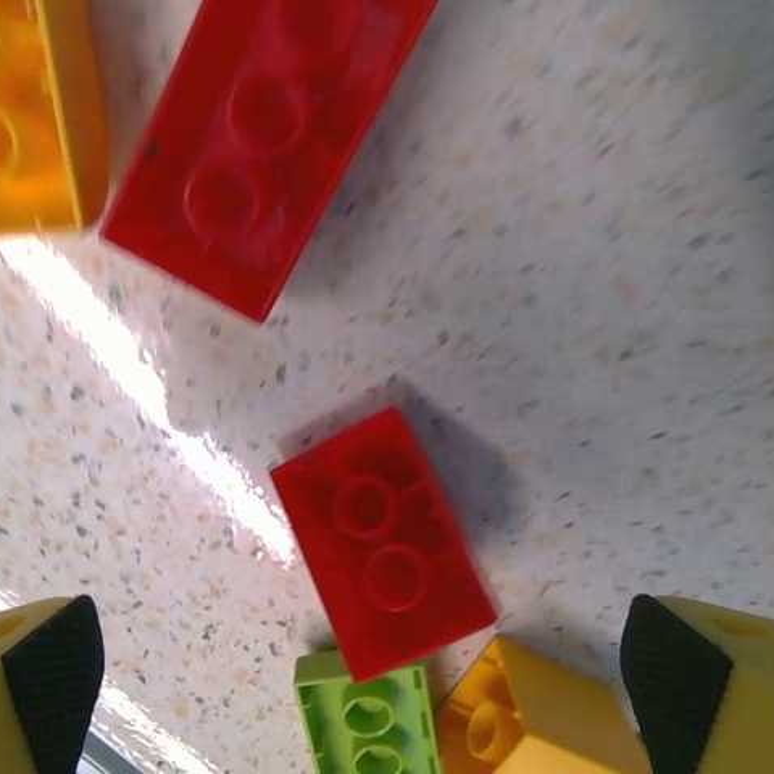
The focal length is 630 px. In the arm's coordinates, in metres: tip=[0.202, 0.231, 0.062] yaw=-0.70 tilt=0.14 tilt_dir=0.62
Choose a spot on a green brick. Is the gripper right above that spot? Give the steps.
Green brick: pixel (368, 726)
Going straight down, the gripper lands at: (353, 491)
Offset right in the image ~ 0.003 m
Offset up in the image ~ -0.068 m
Image right, in the arm's axes = (cos(yaw), sin(yaw)) = (cos(-0.70), sin(-0.70)) = (0.765, -0.644)
Image up, in the arm's axes = (-sin(yaw), cos(yaw)) = (0.644, 0.765)
Move = offset right * image right + offset up * image up = 0.003 * (0.765, -0.644) + (-0.068) * (0.644, 0.765) = (-0.041, -0.054) m
New position = tip + move = (0.202, 0.231) + (-0.041, -0.054) = (0.161, 0.177) m
Distance to move = sqrt((-0.041)**2 + (-0.054)**2) = 0.068 m
Lined up (within 0.02 m)? 0.068 >= 0.02, so no
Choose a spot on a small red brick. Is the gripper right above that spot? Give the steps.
Small red brick: pixel (382, 540)
Going straight down, the gripper lands at: (353, 491)
Offset right in the image ~ 0.006 m
Offset up in the image ~ -0.008 m
Image right, in the arm's axes = (cos(yaw), sin(yaw)) = (cos(-0.70), sin(-0.70)) = (0.765, -0.644)
Image up, in the arm's axes = (-sin(yaw), cos(yaw)) = (0.644, 0.765)
Move = offset right * image right + offset up * image up = 0.006 * (0.765, -0.644) + (-0.008) * (0.644, 0.765) = (-0.001, -0.010) m
New position = tip + move = (0.202, 0.231) + (-0.001, -0.010) = (0.201, 0.221) m
Distance to move = sqrt((-0.001)**2 + (-0.010)**2) = 0.010 m
Lined up (within 0.02 m)? 0.010 < 0.02, so yes
